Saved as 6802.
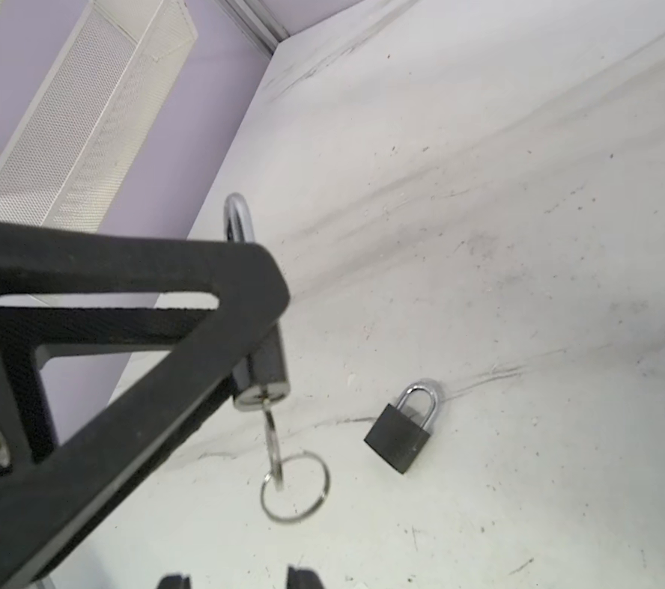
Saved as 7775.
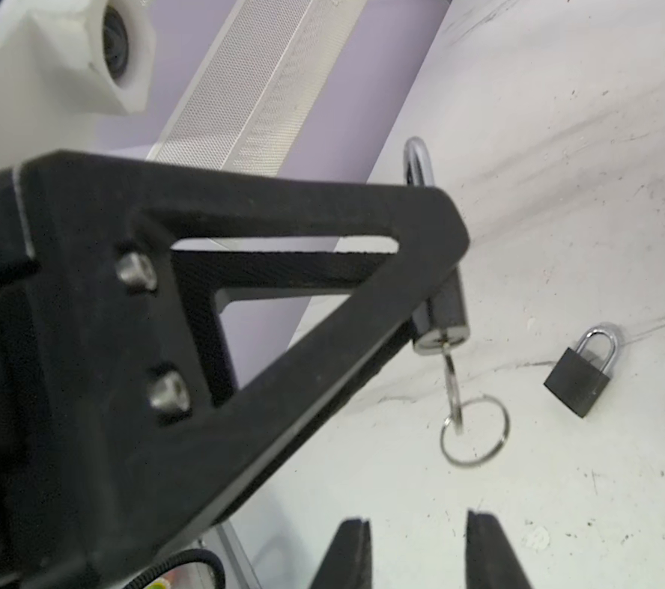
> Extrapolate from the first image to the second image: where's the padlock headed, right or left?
right
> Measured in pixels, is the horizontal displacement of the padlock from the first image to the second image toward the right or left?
right
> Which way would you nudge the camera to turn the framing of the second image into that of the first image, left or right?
right
